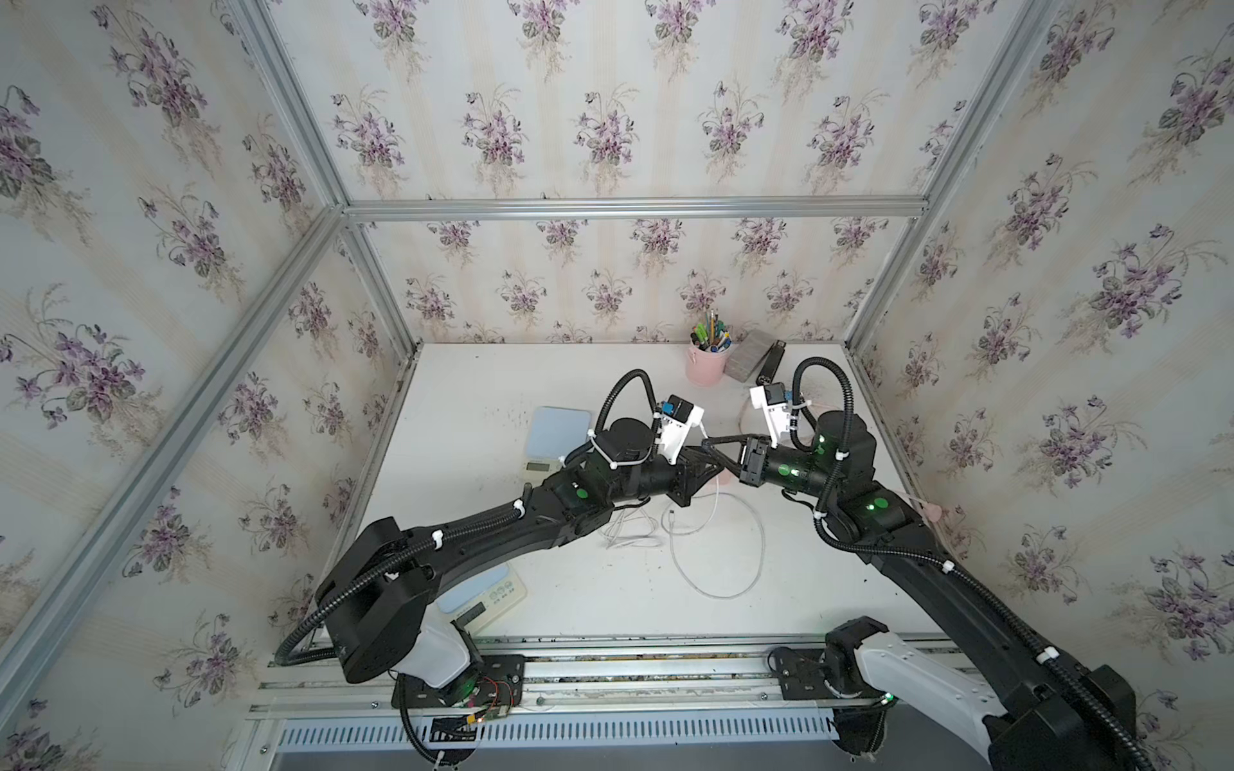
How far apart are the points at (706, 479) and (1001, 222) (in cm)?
69.8
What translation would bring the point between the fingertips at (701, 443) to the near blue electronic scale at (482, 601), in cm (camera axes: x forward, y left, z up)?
8.8, 35.9, -28.0
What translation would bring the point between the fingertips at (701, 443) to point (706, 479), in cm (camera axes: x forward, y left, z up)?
-2.0, -0.4, -5.2
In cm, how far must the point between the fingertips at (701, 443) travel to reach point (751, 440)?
8.4
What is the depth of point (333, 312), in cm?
94.4
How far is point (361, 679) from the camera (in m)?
0.43
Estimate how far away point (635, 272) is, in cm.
111.1
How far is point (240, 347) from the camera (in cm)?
67.8
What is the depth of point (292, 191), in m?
0.83
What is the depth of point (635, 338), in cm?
124.6
